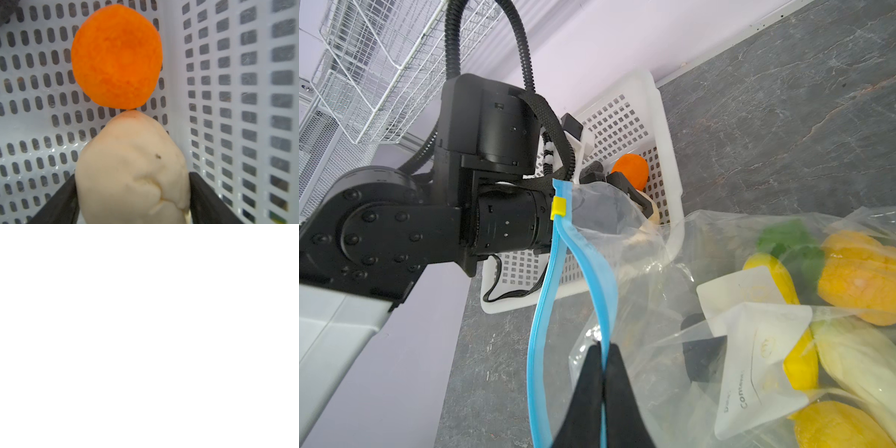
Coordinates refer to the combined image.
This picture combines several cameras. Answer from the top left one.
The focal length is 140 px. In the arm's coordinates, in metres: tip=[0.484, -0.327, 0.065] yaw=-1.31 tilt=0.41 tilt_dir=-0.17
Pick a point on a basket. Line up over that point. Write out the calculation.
Basket: pixel (235, 85)
Where the gripper would land: (130, 184)
Error right in the image ≈ 0.056 m
Error up in the image ≈ 0.060 m
Image right, in the arm's axes = (cos(yaw), sin(yaw)) = (cos(-1.31), sin(-1.31)) = (0.258, -0.966)
Image up, in the arm's axes = (-sin(yaw), cos(yaw)) = (0.966, 0.258)
Move = error right × image right + error up × image up = 0.056 × (0.258, -0.966) + 0.060 × (0.966, 0.258) = (0.072, -0.039) m
Target = tip + move = (0.484, -0.327) + (0.072, -0.039) = (0.556, -0.366) m
Distance to move = √(0.072² + (-0.039)²) = 0.082 m
Lined up before moving (within 0.02 m)? 0.082 ≥ 0.02, so no
